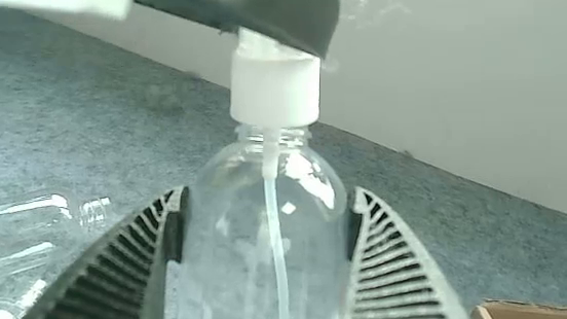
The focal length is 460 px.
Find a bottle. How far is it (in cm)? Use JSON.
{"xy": [264, 266], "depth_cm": 11.2}
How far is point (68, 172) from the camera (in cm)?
33.8
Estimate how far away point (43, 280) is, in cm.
25.5
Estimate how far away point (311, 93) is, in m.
0.115
